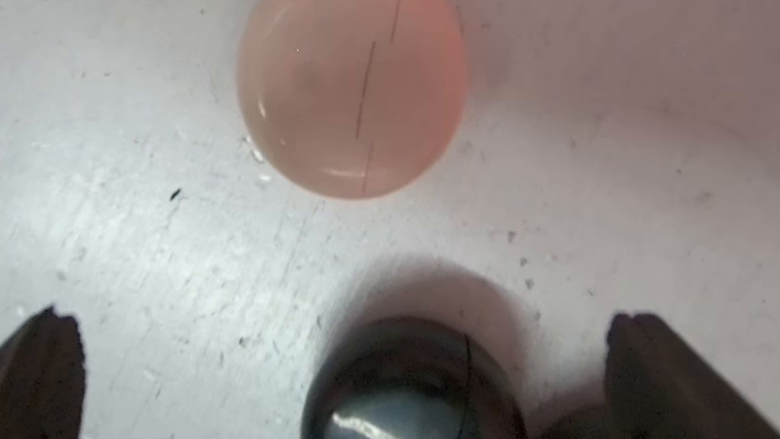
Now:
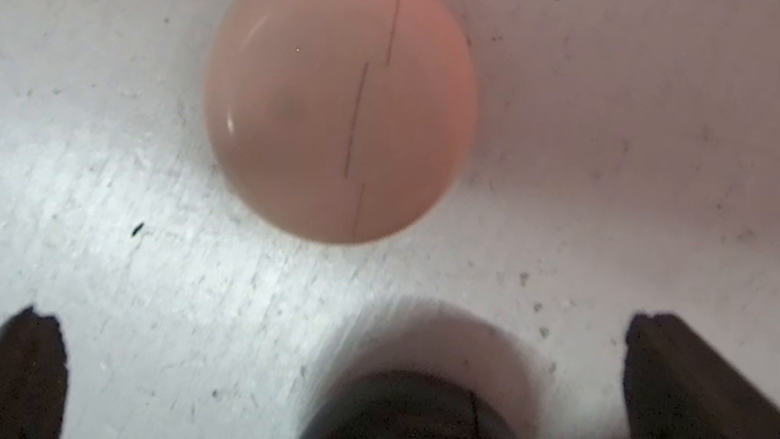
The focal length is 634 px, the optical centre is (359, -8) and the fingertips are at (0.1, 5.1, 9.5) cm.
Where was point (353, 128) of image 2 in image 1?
[362, 102]
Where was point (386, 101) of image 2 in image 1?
[390, 79]
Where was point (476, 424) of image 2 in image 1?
[470, 362]
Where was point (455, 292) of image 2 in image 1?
[451, 248]
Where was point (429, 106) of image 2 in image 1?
[427, 84]
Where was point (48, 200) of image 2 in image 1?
[98, 168]
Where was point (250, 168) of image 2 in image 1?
[276, 135]
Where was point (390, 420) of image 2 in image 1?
[394, 355]
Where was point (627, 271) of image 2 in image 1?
[601, 230]
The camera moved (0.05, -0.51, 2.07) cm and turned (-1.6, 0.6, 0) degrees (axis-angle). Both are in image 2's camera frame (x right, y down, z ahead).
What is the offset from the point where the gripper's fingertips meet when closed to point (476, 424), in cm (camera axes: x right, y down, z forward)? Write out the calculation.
Same point in image 1: (470, 362)
Lens distortion: small
Corrected for the turn = (470, 362) rotated by (1.6, -0.6, 0) degrees = (461, 338)
Parallax in y = 338 − 424 = -86 px
Pixels from centre = 338 − (-8) = 346 px
Depth = (focal length × move down − pixels from centre × move ahead) ÷ parallax = (634 × (-0.51) − 346 × 2.07) ÷ (-86) = (-323.34 − 716.22) ÷ (-86) = -1039.56 ÷ (-86) = 12.1 cm
Right of the camera ≈ 2.3 cm
Down from the camera ≈ 7.7 cm
Offset = (right, down, depth) − fingertips = (2.3, 7.7, 12.1) − (0.1, 5.1, 9.5) = (2.2, 2.6, 2.6) cm
Is that point where the fingertips would close? no
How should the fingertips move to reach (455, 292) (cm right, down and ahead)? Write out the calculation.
Same point in image 1: (451, 248)
Lens distortion: small
Corrected for the turn = (451, 248) rotated by (1.6, -0.6, 0) degrees = (443, 227)
Parallax in y = 227 − 292 = -65 px
Pixels from centre = 227 − (-8) = 235 px
Depth = (focal length × move down − pixels from centre × move ahead) ÷ parallax = (634 × (-0.51) − 235 × 2.07) ÷ (-65) = (-323.34 − 486.45) ÷ (-65) = -809.79 ÷ (-65) = 12.5 cm
Right of the camera ≈ 1.9 cm
Down from the camera ≈ 5.5 cm
Offset = (right, down, depth) − fingertips = (1.9, 5.5, 12.5) − (0.1, 5.1, 9.5) = (1.8, 0.4, 3.0) cm
Is that point where the fingertips would close? no
